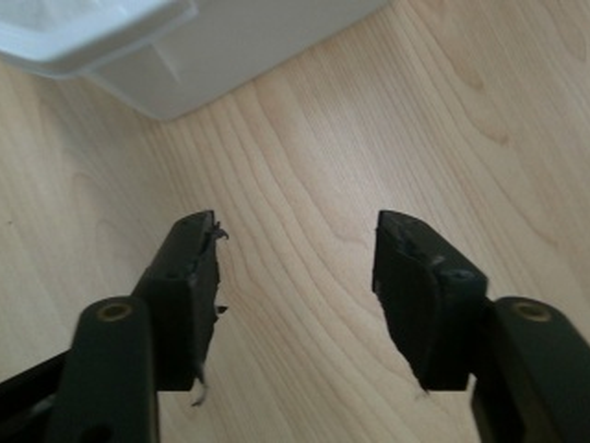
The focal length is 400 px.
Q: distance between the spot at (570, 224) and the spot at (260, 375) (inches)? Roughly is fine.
8 inches or so.
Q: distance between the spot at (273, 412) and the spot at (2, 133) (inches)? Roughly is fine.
9 inches or so.
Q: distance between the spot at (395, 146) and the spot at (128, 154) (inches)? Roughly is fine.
6 inches or so.
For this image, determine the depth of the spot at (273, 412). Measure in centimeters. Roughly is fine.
It's roughly 23 centimeters from the lens.
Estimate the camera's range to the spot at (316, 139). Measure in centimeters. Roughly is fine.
22 centimeters from the camera.
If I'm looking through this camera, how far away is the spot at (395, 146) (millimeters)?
I'd estimate 226 millimeters.
